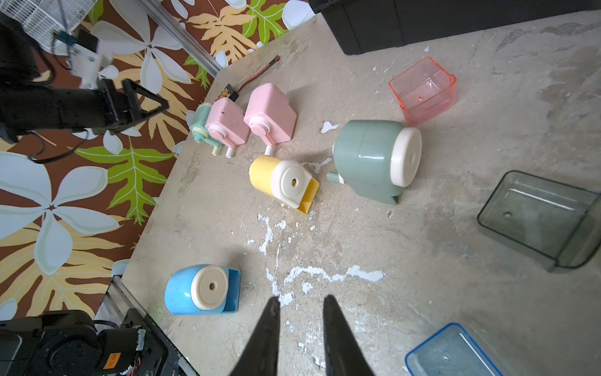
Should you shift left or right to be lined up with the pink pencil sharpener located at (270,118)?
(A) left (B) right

(A)

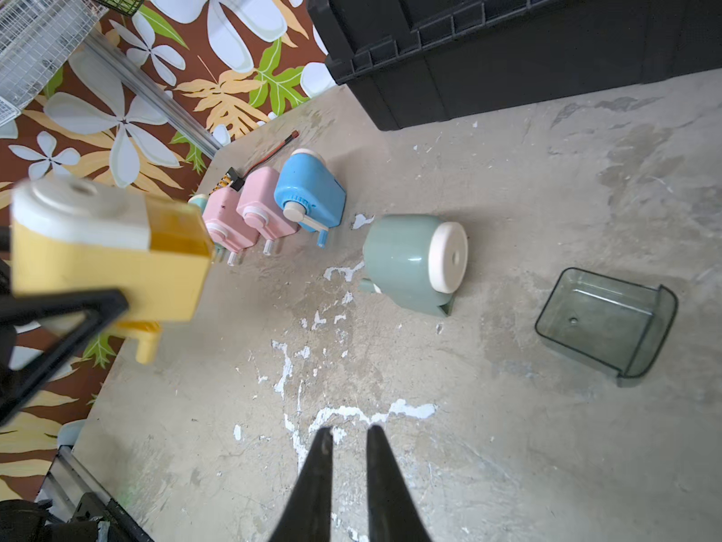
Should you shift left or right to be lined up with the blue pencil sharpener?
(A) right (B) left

(B)

